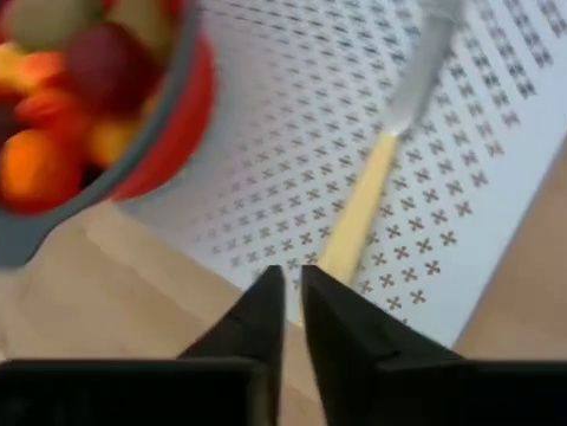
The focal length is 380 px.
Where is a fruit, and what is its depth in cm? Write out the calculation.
Pixel: (111, 65)
Opposite edges: (81, 98), (138, 41)
Size in pixels = √((138 - 81)² + (98 - 41)²) = 81 px
Actual size ≈ 4.1 cm
Depth = focal length · actual size / size in pixels = 380 · 4.1 / 81 = 19.2 cm
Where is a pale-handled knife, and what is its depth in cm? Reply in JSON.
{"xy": [339, 258], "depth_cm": 18.9}
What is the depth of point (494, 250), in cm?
17.0
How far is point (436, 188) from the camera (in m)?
0.185
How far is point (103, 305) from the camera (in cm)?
44.3
